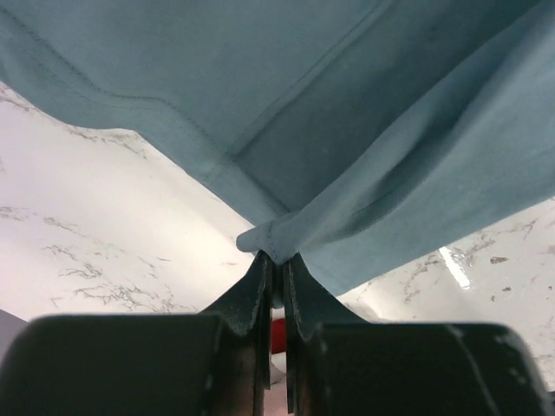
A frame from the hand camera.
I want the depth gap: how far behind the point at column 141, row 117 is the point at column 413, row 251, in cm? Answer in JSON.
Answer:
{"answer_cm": 4.9}
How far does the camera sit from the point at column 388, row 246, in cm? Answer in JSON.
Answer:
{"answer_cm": 21.0}
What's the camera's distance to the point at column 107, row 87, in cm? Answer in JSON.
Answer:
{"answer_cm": 15.4}
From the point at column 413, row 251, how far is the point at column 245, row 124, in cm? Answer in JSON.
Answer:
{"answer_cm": 12.9}
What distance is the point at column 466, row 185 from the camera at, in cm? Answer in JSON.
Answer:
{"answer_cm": 17.8}
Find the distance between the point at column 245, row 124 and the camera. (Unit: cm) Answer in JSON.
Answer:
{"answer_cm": 16.6}
